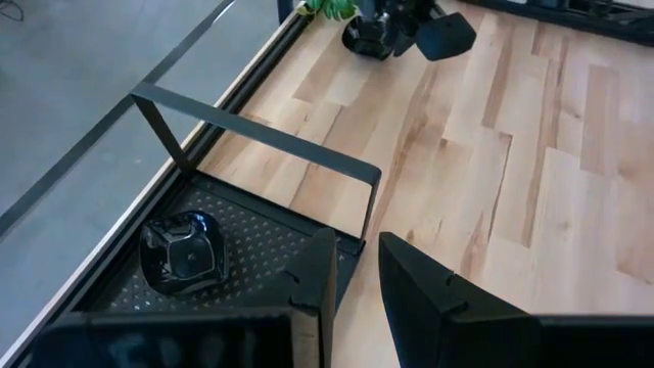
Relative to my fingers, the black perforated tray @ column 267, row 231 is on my left.
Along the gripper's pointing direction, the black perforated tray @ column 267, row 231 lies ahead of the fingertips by 24.0cm.
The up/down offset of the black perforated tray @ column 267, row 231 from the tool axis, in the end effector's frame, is 12.0cm down.
